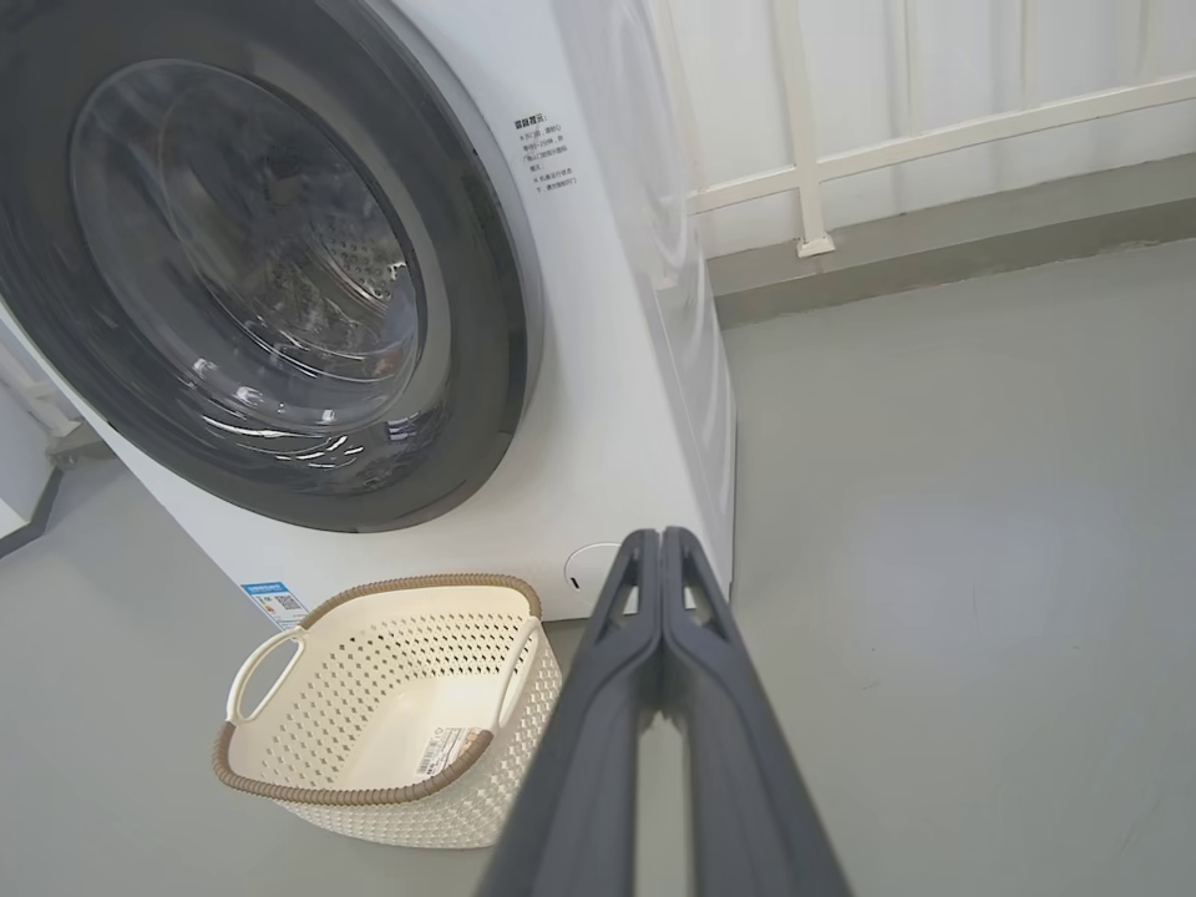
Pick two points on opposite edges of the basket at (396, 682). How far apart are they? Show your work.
True span ~ 23.0 cm
Endpoints: (347, 834), (432, 577)
Apparent span = sqrt((432 - 347)**2 + (834 - 577)**2) = 271 px
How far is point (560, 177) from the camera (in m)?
0.40
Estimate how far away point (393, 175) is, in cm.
37.7
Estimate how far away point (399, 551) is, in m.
0.64
